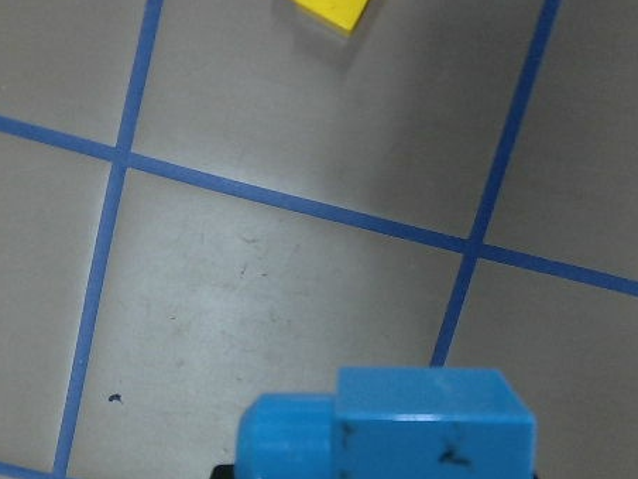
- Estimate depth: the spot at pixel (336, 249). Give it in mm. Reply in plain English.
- I'd say 443 mm.
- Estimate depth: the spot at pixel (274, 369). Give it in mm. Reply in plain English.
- I'd say 457 mm.
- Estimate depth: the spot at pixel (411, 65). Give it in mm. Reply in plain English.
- I'd say 422 mm.
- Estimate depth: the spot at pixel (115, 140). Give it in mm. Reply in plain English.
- I'd say 432 mm.
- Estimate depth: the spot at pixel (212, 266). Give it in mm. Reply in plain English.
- I'd say 445 mm.
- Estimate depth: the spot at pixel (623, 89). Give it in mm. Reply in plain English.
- I'd say 423 mm.
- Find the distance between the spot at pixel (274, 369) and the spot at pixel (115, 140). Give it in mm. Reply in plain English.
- Straight line: 188 mm.
